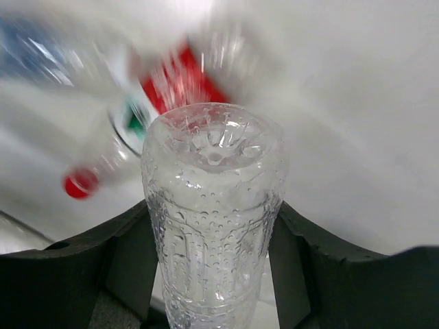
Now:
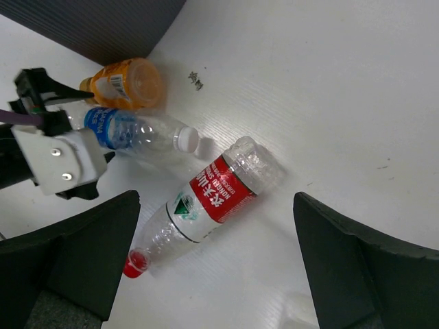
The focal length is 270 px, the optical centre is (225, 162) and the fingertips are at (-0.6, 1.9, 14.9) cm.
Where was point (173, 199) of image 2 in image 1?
[118, 106]
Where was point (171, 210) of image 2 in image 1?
[117, 121]
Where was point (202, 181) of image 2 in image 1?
[159, 81]
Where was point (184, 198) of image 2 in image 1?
[134, 105]
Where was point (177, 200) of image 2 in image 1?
[124, 107]
